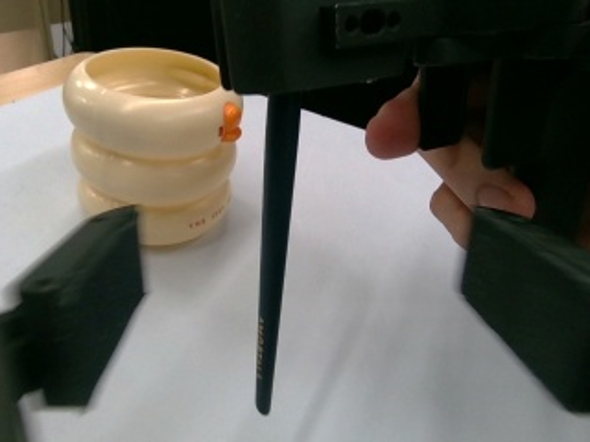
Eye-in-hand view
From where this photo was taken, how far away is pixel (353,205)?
In camera coordinates, pixel (353,205) has a depth of 33.7 cm.
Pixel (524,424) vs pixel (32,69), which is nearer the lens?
Depth-wise, of pixel (524,424) and pixel (32,69), the nearer is pixel (524,424).
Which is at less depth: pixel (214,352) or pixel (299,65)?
Comparing pixel (214,352) and pixel (299,65), the smaller distance from the camera belongs to pixel (299,65).
